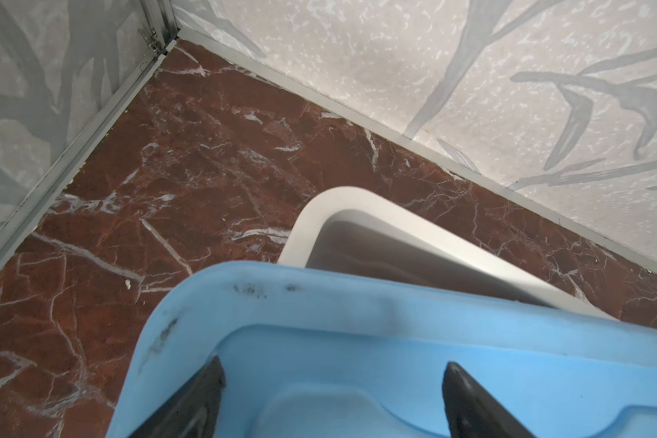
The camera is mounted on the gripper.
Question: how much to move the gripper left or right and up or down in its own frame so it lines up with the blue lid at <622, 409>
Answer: right: 15.1 cm / down: 5.0 cm

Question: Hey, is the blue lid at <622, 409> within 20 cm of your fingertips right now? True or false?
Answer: true

